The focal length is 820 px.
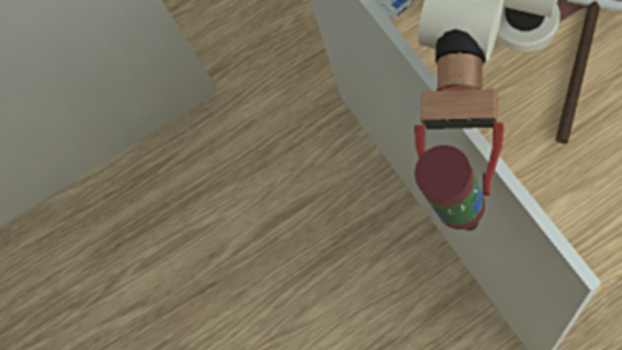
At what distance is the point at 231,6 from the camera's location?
2538mm

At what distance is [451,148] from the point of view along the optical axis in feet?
3.565

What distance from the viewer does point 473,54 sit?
1251mm

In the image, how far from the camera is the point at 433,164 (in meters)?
1.089

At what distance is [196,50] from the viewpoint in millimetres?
2504
